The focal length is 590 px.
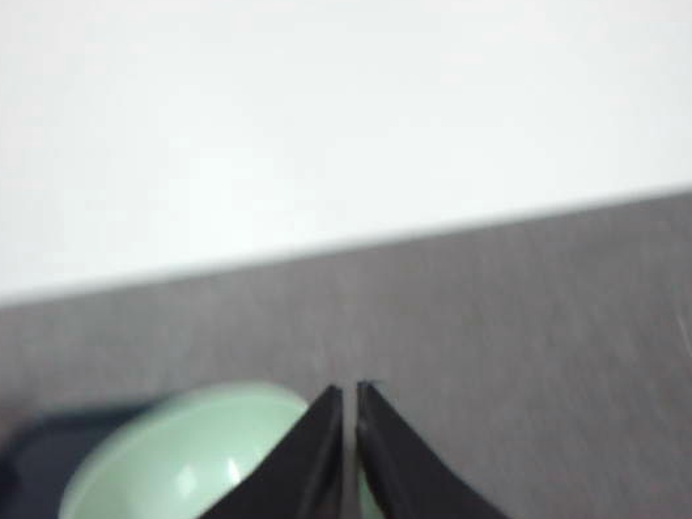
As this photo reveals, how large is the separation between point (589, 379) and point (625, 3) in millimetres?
420

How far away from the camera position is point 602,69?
0.635 meters

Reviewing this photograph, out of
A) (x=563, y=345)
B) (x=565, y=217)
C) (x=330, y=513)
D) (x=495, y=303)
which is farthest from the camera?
(x=565, y=217)

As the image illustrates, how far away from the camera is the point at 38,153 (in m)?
0.733

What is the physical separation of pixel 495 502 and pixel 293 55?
0.511 m

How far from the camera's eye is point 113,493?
0.340m

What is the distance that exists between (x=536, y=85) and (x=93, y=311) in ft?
1.898

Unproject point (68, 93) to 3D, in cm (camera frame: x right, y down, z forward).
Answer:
(-32.4, -19.4, 69.8)

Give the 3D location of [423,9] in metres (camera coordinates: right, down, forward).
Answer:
(0.081, -0.264, 0.627)

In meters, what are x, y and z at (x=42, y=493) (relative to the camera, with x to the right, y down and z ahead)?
(-0.207, 0.160, 0.406)

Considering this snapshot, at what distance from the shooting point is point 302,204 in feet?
2.393

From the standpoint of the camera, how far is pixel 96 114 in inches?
27.76

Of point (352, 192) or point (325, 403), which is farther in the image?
point (352, 192)

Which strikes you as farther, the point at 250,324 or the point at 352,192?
the point at 352,192

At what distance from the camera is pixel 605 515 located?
296 millimetres

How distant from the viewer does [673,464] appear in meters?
0.316

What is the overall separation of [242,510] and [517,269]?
538 millimetres

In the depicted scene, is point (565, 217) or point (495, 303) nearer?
point (495, 303)

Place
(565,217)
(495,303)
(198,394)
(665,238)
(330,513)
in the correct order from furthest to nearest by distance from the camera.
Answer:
(565,217)
(665,238)
(495,303)
(198,394)
(330,513)

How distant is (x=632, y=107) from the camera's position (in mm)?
647

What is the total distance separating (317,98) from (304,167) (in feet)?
0.273

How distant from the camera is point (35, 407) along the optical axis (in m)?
0.526

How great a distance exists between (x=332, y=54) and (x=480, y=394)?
416mm
